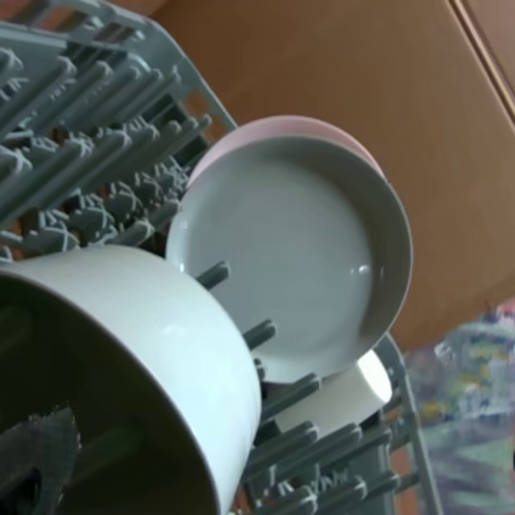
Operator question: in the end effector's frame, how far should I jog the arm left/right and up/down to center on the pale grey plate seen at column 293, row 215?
2 mm left, 56 mm down
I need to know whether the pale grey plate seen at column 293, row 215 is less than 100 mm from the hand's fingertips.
No
